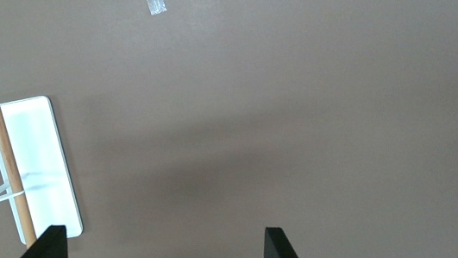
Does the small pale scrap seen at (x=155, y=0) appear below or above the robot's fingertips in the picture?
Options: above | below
above

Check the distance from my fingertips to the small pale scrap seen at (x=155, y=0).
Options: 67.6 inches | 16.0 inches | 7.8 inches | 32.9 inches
16.0 inches

